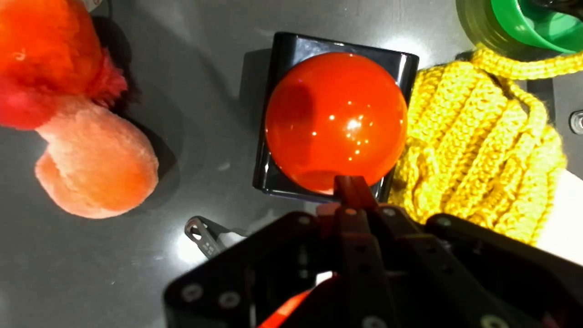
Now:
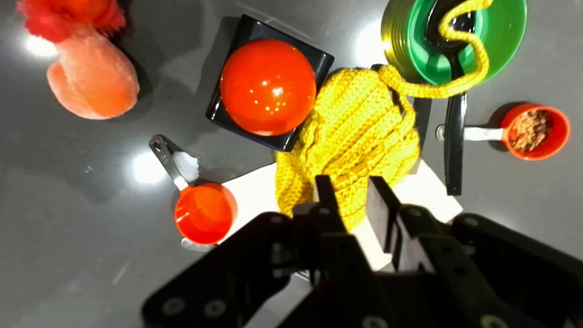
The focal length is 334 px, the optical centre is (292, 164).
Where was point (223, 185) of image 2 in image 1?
hidden
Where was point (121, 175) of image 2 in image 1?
[159, 279]
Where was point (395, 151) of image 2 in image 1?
[535, 162]
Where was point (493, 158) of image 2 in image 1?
out of view
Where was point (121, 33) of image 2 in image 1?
[125, 100]
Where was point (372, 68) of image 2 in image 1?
[460, 58]
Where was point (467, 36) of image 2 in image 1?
out of view
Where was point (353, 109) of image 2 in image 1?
[450, 120]
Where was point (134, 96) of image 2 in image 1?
[153, 175]
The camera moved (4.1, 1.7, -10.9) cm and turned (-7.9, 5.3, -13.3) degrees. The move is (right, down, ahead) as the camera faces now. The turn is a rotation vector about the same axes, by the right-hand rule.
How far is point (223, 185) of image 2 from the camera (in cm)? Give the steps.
Match in image 1: hidden, so can't triangulate
Estimated depth: about 44.4 cm
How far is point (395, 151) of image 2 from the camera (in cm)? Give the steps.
Match in image 1: (535, 162)
Lens distortion: small
With the camera's turn undone = (535, 162) rotated by (7.9, -5.3, 13.3) degrees = (490, 167)
Shift in x = 490 - 395 = 95 px
Pixels from centre = 490 - 292 = 198 px
Depth = (focal length * move right - pixels from centre * move ahead) / shift = (334 * 4.1 - 198 * (-10.9)) / 95 = (1369.4 - (-2158.2)) / 95 = 3527.6 / 95 = 37.1 cm
